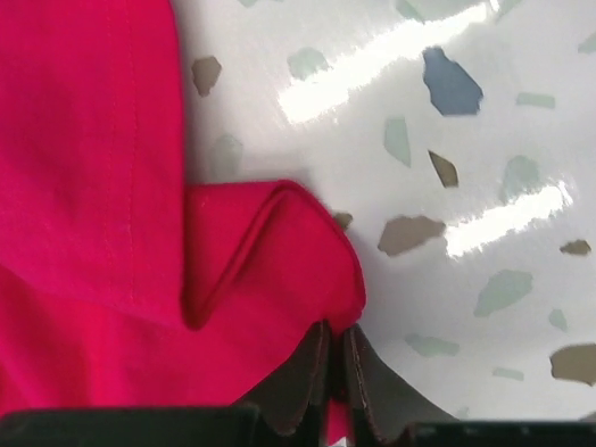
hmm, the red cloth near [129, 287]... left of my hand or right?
The red cloth near [129, 287] is positioned to the gripper's left.
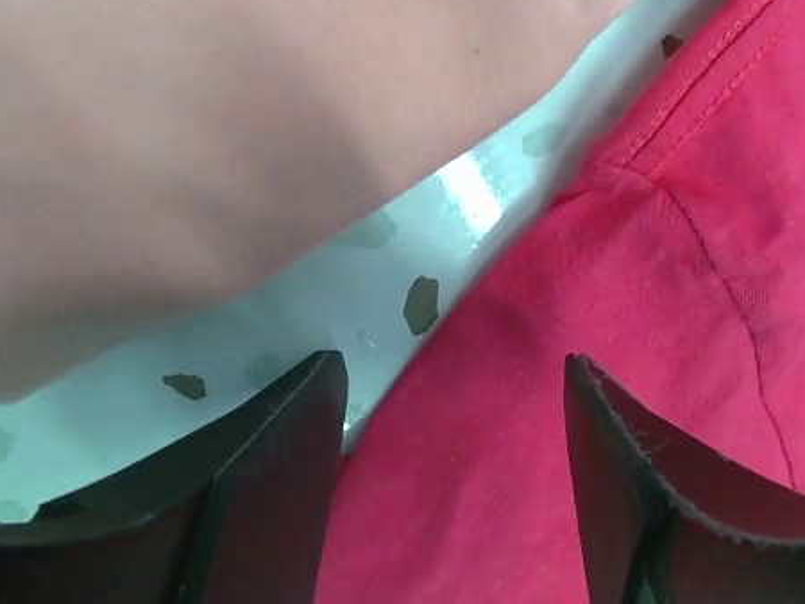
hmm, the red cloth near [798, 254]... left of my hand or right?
The red cloth near [798, 254] is positioned to the gripper's right.
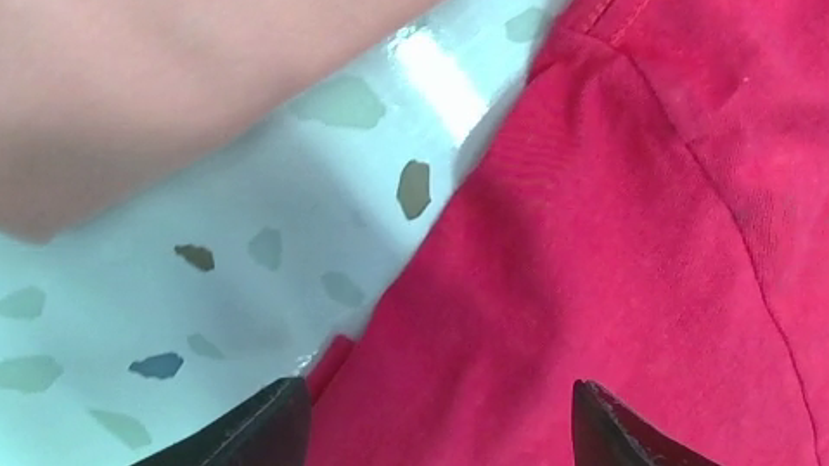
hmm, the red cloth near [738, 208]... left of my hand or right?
The red cloth near [738, 208] is positioned to the gripper's right.
